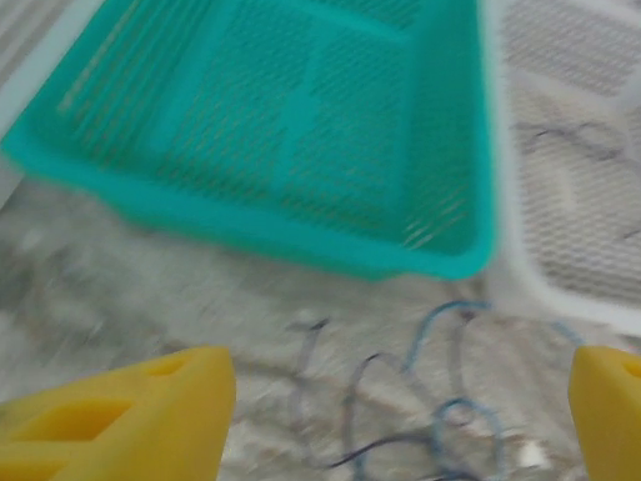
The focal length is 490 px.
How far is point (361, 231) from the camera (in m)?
0.38
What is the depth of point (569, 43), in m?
0.51
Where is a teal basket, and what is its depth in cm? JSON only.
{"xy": [270, 94], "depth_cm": 41.9}
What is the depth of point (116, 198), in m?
0.23
